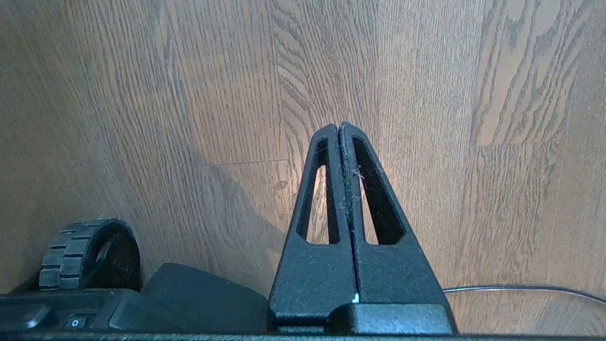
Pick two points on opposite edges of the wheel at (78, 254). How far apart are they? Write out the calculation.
Physical size ~ 12.2 cm
Endpoints: (45, 254), (138, 254)
Size in the image = 138 - 45 = 93 px
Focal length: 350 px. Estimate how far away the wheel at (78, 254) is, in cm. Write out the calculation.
Distance from the camera = focal length * physical size / size in the image = 350 * 12.2 / 93 = 45.9 cm
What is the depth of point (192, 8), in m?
0.412
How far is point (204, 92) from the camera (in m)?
0.453
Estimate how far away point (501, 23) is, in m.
0.410
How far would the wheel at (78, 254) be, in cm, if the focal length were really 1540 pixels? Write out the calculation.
Distance from the camera = focal length * physical size / size in the image = 1540 * 12.2 / 93 = 202.0 cm
